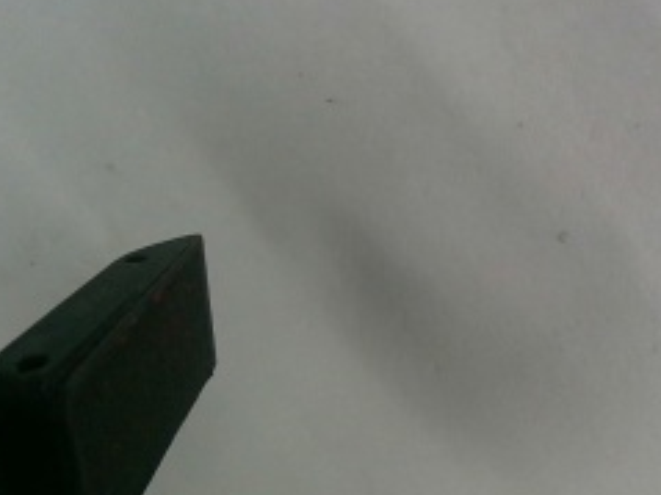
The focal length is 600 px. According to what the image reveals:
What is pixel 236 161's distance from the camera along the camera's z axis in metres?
0.132

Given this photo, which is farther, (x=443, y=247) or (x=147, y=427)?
(x=443, y=247)

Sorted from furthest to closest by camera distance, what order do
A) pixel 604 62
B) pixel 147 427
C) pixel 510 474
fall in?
1. pixel 510 474
2. pixel 604 62
3. pixel 147 427

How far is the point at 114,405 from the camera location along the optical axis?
0.232 ft

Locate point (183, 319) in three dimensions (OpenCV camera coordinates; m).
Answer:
(-0.019, 0.010, 0.086)

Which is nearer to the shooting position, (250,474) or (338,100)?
(338,100)

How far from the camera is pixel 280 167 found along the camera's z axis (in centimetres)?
13.1

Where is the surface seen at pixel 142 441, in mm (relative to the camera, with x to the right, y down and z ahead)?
(-22, 23, 78)

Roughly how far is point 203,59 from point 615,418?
0.403 ft

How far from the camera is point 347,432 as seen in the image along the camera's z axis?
0.472ft

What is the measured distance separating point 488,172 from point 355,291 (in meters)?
0.039

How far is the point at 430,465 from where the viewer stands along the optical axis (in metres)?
0.144

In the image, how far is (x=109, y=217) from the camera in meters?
0.138

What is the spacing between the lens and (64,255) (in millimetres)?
141

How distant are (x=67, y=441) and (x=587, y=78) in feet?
0.364

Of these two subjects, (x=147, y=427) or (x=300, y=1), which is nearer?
(x=147, y=427)

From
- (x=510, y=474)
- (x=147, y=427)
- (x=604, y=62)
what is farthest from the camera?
(x=510, y=474)

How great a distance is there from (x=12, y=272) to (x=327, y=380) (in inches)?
2.90

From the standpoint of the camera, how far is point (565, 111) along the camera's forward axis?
0.121m

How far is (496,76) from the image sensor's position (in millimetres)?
121

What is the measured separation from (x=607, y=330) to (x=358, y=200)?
2.52 inches

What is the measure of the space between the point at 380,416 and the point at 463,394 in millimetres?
20

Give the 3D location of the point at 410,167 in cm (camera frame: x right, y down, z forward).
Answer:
(1.8, -1.7, 12.8)
